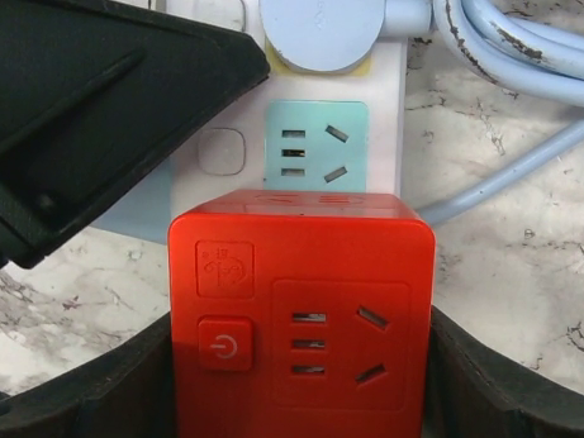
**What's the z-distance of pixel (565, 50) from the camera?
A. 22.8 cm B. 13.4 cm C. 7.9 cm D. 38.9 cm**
B.

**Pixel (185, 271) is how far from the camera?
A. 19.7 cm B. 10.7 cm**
B.

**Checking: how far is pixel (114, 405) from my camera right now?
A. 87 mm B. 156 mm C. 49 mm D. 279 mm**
A.

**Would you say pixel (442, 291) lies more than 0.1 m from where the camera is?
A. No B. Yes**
B.

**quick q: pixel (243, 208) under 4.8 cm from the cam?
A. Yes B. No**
B.

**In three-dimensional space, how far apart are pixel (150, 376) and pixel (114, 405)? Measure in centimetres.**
1.7 cm

